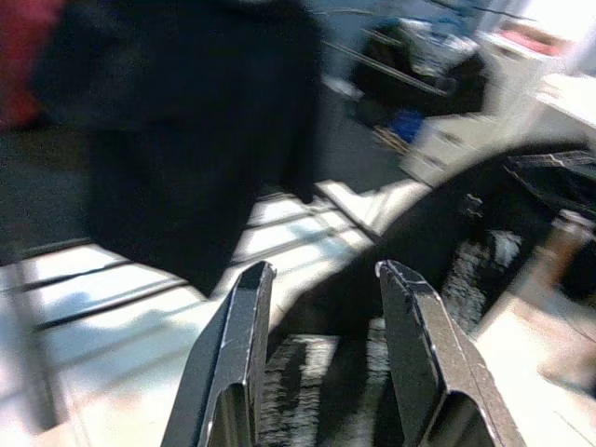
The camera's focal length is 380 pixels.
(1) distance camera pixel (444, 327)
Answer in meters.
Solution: 0.079 meters or so.
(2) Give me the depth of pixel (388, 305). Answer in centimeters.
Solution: The depth is 10.6 centimeters.
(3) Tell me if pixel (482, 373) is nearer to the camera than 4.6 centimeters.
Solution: no
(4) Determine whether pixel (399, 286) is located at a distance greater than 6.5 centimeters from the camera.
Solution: yes
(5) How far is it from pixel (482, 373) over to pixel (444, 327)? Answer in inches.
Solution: 0.5 inches or so.
